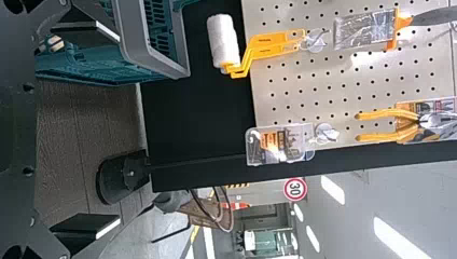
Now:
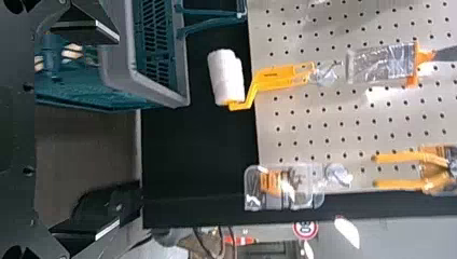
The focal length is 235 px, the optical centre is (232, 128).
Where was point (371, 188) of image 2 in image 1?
[354, 142]
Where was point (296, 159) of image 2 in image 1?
[290, 121]
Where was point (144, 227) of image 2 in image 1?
[154, 191]
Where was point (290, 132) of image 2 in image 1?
[283, 97]
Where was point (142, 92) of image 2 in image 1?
[152, 64]
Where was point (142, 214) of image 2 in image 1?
[151, 179]
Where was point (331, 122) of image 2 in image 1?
[320, 86]
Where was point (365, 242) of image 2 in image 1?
[350, 197]
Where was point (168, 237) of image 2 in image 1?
[169, 204]
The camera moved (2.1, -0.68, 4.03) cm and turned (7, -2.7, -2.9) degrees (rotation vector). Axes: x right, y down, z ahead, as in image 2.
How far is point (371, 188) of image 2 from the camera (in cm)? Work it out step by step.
Same point in image 1: (354, 142)
Lens distortion: small
Without the rotation = (354, 142) rotated by (-7, 2.7, 2.9) degrees = (369, 179)
Parallax in y = 179 - 188 = -9 px, too small to triangulate
Depth ≈ 41.4 cm
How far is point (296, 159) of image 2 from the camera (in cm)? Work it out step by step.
Same point in image 1: (290, 121)
Lens distortion: small
Without the rotation = (290, 121) rotated by (-7, 2.7, 2.9) degrees = (302, 153)
Parallax in x = 302 - 296 = 6 px, too small to triangulate
Depth ≈ 43.8 cm
